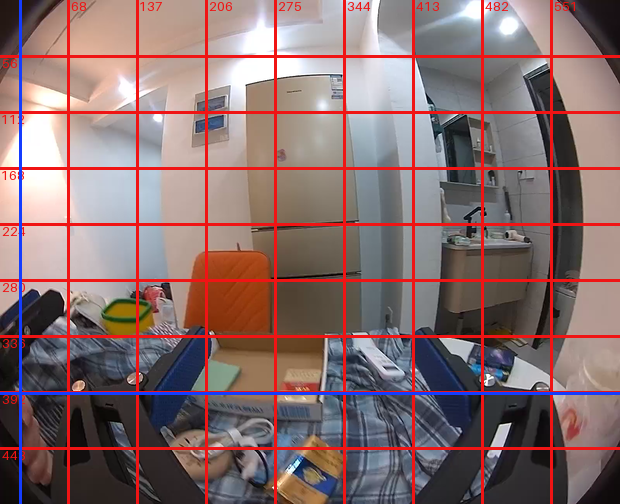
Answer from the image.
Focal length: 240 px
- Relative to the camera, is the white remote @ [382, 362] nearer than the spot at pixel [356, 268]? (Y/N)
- Y.
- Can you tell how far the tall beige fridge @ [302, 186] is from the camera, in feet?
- 3.6 ft.
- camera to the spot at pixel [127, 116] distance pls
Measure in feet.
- 6.0 ft.
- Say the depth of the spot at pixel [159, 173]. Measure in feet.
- 9.8 ft.
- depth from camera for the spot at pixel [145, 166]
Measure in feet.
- 8.8 ft.
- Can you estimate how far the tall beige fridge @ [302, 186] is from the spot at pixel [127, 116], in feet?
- 8.6 ft.
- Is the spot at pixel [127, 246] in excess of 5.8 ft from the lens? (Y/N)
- Y.
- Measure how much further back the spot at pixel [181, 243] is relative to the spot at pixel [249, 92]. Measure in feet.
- 2.3 ft.
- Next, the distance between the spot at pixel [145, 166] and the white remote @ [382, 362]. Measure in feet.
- 12.3 ft.
